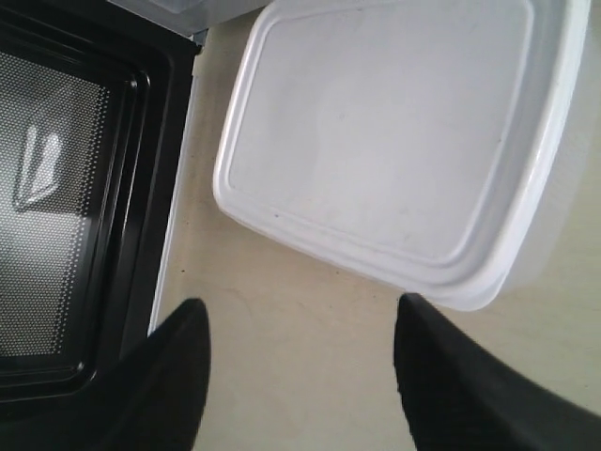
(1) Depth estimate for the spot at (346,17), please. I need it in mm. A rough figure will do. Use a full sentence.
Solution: Along the camera's viewing axis, the spot at (346,17) is 243mm out.
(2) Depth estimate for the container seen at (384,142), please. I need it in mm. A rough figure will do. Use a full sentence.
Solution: Along the camera's viewing axis, the container seen at (384,142) is 212mm out.
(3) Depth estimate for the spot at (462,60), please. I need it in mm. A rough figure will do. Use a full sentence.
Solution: Along the camera's viewing axis, the spot at (462,60) is 195mm out.
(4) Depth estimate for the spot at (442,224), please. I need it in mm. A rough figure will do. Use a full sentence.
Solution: Along the camera's viewing axis, the spot at (442,224) is 182mm out.
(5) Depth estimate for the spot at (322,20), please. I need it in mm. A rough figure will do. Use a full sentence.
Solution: Along the camera's viewing axis, the spot at (322,20) is 254mm out.
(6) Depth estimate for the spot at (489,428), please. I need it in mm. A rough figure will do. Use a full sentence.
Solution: Along the camera's viewing axis, the spot at (489,428) is 61mm out.
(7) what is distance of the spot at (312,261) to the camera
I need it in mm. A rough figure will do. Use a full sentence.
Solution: The distance between the lens and the spot at (312,261) is 307mm.
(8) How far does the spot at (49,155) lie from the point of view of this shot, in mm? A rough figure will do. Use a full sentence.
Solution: The z-distance from the camera to the spot at (49,155) is 354mm.
